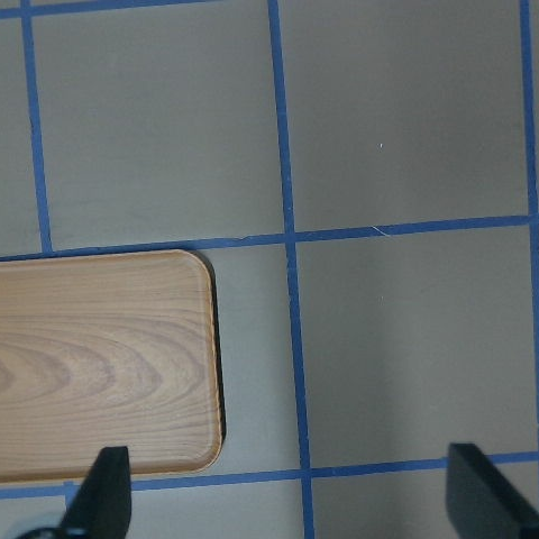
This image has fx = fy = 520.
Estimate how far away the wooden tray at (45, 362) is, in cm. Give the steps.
True span ~ 22.3 cm
Edges: (54, 260), (68, 477)
Apparent span = sqrt((68 - 54)**2 + (477 - 260)**2) = 217 px
Distance from the camera = focal length * true span / apparent span = 520 * 22.3 / 217 = 53.4 cm
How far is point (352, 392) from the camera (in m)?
0.53
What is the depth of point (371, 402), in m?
0.53
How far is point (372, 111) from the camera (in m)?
0.51
